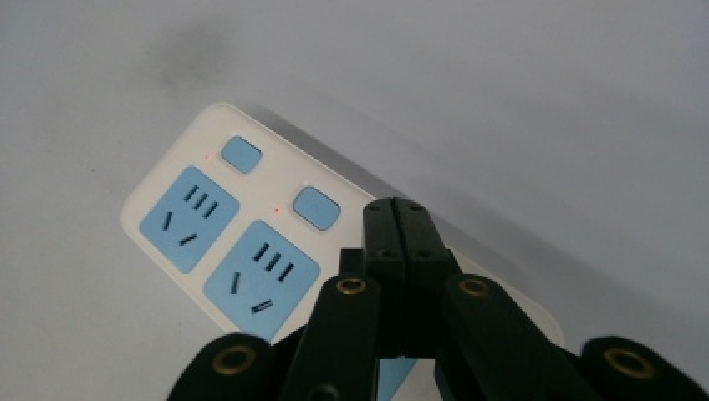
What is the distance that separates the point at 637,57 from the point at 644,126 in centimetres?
3.3

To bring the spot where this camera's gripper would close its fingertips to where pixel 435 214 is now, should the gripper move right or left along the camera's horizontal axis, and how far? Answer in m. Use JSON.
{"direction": "right", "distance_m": 0.025}

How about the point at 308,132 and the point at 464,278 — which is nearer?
the point at 464,278

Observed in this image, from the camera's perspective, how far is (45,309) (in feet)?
0.593

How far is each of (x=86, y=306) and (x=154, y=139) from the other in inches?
3.58

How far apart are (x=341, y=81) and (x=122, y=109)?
13.2 cm

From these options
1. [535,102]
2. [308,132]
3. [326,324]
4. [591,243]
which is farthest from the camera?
[308,132]

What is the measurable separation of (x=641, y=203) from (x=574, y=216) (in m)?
0.024

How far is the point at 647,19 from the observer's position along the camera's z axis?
0.158 m

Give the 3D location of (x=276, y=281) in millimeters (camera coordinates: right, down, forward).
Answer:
(-27, 29, 128)

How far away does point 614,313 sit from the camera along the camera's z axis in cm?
12.8

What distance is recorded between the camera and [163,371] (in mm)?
157

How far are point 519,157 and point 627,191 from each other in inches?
1.61

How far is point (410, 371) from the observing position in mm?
102

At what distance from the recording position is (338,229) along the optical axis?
129mm

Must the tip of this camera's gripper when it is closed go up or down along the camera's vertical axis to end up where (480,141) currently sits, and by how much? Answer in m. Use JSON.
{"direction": "up", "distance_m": 0.032}

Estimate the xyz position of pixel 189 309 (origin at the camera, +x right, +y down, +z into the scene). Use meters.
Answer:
(-0.074, 0.050, 0.163)

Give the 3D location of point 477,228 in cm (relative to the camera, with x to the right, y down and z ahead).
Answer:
(5.0, 1.1, 14.7)

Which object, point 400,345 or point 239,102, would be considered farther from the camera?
point 239,102

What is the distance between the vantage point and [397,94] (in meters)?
0.173

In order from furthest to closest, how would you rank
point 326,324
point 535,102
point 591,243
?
1. point 535,102
2. point 591,243
3. point 326,324

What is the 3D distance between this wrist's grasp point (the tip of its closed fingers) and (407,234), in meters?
0.028

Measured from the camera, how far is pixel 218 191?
0.145 m

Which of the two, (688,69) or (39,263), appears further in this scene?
(39,263)

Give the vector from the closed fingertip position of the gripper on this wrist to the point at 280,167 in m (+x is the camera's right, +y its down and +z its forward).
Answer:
(-0.038, -0.019, 0.030)

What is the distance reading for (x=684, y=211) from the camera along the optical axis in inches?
5.19

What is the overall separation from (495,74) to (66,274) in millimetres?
233
